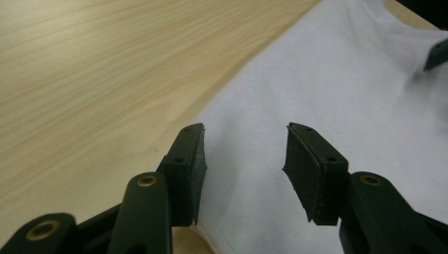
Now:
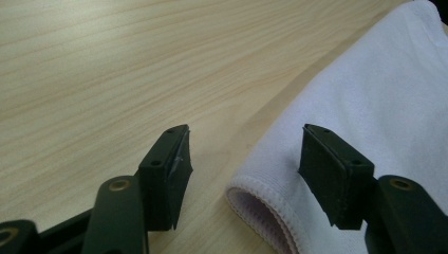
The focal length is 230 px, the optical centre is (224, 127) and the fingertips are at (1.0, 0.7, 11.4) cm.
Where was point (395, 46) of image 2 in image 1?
[332, 24]
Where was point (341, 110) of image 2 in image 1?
[269, 95]
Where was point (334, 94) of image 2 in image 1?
[261, 81]
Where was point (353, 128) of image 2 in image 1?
[282, 113]
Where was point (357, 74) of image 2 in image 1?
[287, 58]
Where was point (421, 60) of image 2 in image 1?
[358, 35]
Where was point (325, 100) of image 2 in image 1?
[253, 87]
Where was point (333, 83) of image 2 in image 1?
[260, 70]
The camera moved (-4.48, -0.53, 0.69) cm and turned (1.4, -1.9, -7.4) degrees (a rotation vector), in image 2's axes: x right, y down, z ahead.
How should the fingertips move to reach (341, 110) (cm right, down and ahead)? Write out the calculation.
Match in image 1: (269, 95)
Lens distortion: small
Without the rotation = (269, 95) rotated by (-1.4, 1.9, 7.4) degrees = (280, 107)
Shift in x = 280 - 341 = -61 px
Pixels from centre = 280 - 224 = 56 px
Depth = (focal length * move right - pixels from centre * move ahead) / shift = (230 * (-4.48) - 56 * 0.69) / (-61) = (-1030.4 - 38.64) / (-61) = -1069.04 / (-61) = 17.5 cm
Right of the camera = (x - centre x) * depth / focal length = (341 - 224) * 17.5 / 230 = 8.9 cm
Down from the camera = (y - centre y) * depth / focal length = (110 - 127) * 17.5 / 230 = -1.3 cm
Offset = (right, down, depth) - fingertips = (8.9, -1.3, 17.5) - (1.0, 0.7, 11.4) = (7.9, -2.0, 6.1) cm
Between the fingers? no
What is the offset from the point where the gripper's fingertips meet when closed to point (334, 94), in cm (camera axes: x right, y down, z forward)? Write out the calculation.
Match in image 1: (261, 81)
Lens distortion: small
Without the rotation = (261, 81) rotated by (-1.4, 1.9, 7.4) degrees = (274, 92)
Shift in x = 274 - 334 = -60 px
Pixels from centre = 274 - 224 = 50 px
Depth = (focal length * move right - pixels from centre * move ahead) / shift = (230 * (-4.48) - 50 * 0.69) / (-60) = (-1030.4 - 34.5) / (-60) = -1064.9 / (-60) = 17.7 cm
Right of the camera = (x - centre x) * depth / focal length = (334 - 224) * 17.7 / 230 = 8.5 cm
Down from the camera = (y - centre y) * depth / focal length = (94 - 127) * 17.7 / 230 = -2.5 cm
Offset = (right, down, depth) - fingertips = (8.5, -2.5, 17.7) - (1.0, 0.7, 11.4) = (7.5, -3.2, 6.3) cm
Between the fingers? no
